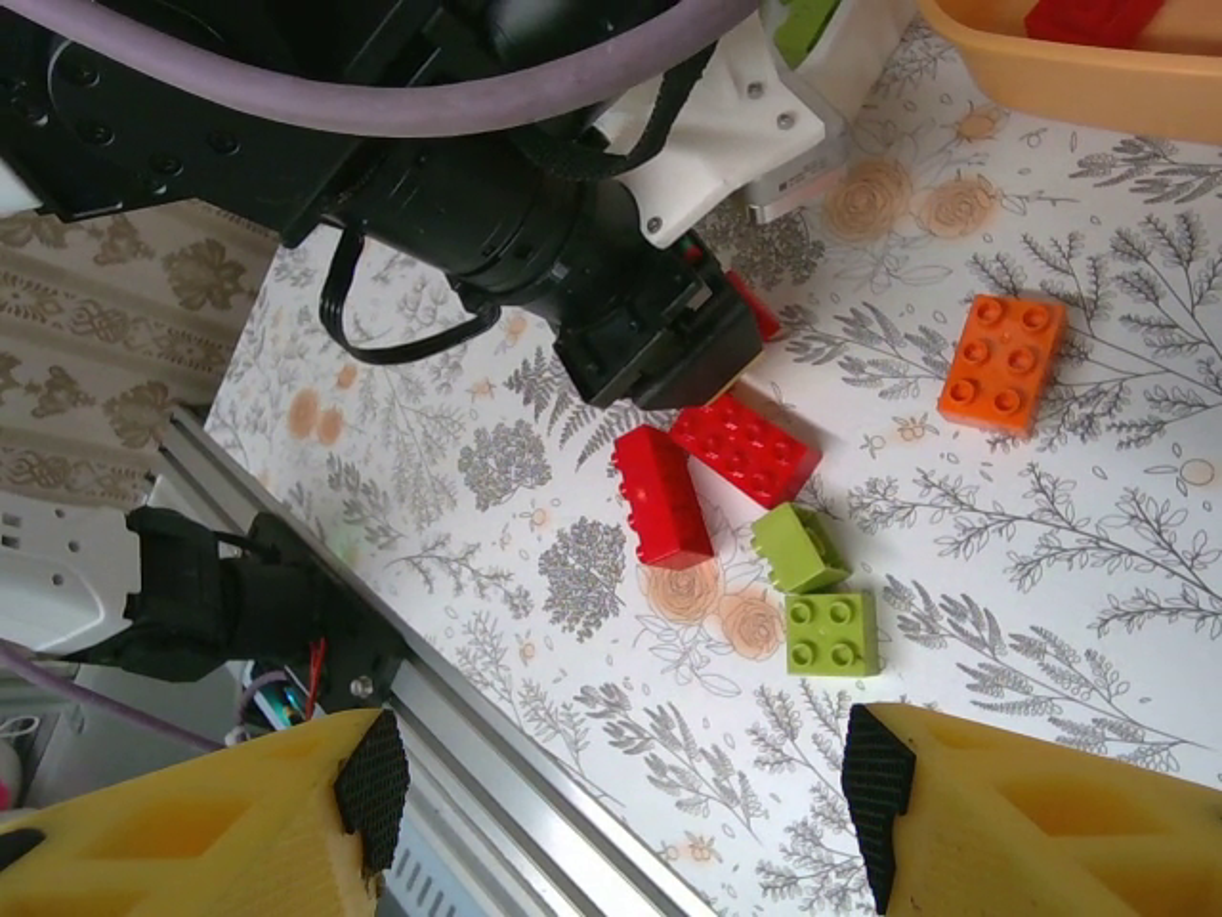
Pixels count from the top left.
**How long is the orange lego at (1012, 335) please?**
5.0 cm

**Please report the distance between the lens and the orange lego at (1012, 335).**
27.3 cm

